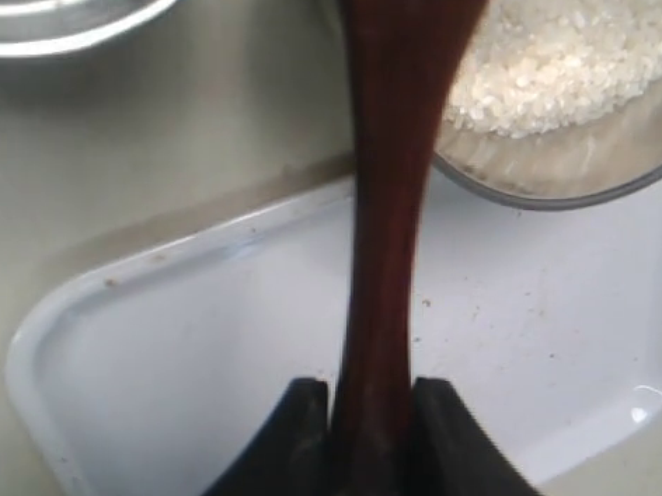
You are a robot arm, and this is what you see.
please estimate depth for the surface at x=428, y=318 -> 253 mm
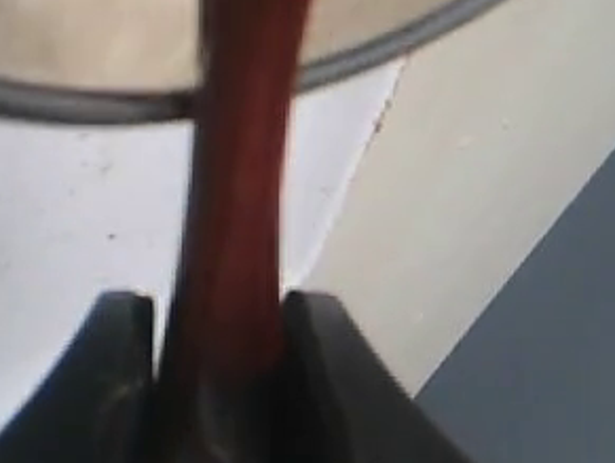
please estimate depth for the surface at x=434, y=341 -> 528 mm
